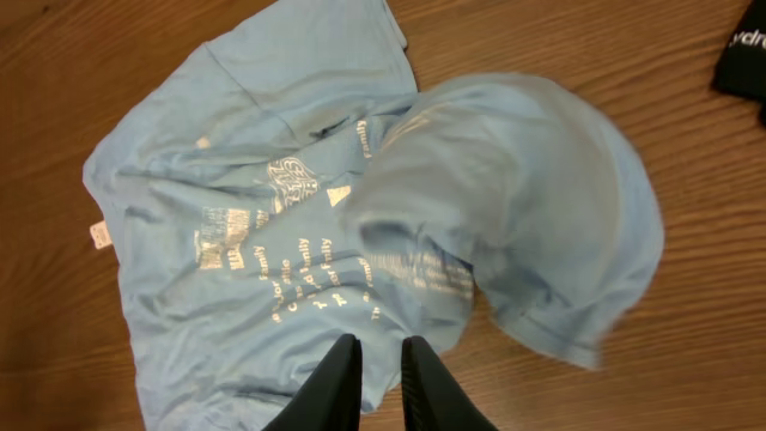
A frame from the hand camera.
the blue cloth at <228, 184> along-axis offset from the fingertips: 285 mm
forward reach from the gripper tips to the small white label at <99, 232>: 299 mm
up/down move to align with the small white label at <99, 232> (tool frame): Down: 122 mm
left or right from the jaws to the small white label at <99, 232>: Left
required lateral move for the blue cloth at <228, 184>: Left
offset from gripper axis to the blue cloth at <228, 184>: Left: 151 mm, then down: 61 mm
